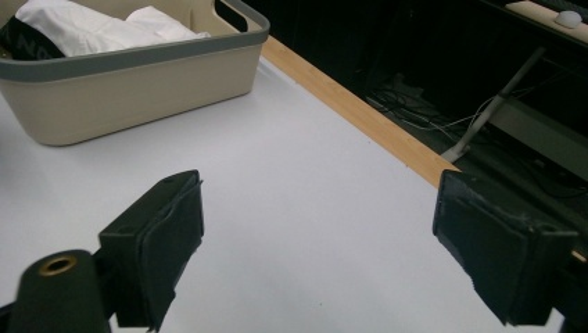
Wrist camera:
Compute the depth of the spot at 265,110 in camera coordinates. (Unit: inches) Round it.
Around 15 in

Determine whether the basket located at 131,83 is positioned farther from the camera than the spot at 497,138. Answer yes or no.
No

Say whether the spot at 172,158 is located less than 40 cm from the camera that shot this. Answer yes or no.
Yes

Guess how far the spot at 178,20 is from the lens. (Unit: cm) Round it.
Around 45 cm

